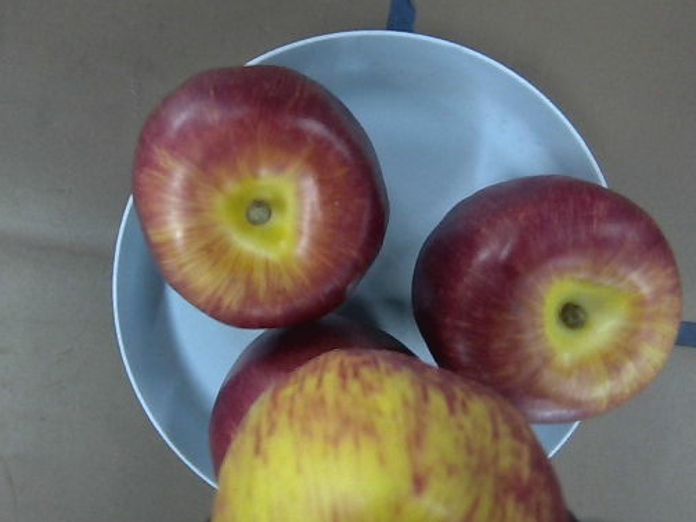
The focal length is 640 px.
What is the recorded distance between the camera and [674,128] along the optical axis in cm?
24.8

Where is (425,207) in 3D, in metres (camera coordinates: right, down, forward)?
(0.029, -0.020, 0.244)

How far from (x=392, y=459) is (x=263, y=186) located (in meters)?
0.09

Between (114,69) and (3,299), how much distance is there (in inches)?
3.86

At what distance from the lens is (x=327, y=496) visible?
0.10 m

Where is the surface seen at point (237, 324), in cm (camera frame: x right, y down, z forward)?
(-3.2, 1.8, 18.4)

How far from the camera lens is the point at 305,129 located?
17.2cm

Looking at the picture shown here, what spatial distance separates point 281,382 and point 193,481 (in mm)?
163

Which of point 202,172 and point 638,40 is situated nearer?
point 202,172

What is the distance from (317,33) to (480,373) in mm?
134

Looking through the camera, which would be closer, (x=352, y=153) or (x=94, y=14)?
(x=352, y=153)

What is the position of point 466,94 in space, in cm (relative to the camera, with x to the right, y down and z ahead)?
(4.3, -5.9, 23.0)

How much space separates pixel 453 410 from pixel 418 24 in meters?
0.17

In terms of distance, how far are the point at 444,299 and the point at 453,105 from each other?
7.8 centimetres

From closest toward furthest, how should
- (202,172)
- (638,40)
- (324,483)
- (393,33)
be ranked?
(324,483), (202,172), (393,33), (638,40)

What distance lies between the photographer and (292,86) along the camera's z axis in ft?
0.59

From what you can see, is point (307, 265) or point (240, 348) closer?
point (307, 265)

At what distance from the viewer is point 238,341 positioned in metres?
0.24

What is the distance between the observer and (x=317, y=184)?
0.572ft

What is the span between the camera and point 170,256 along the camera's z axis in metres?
0.18

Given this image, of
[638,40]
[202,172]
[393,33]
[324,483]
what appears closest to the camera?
[324,483]

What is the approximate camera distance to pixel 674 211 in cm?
25.4

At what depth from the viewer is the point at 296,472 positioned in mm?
103
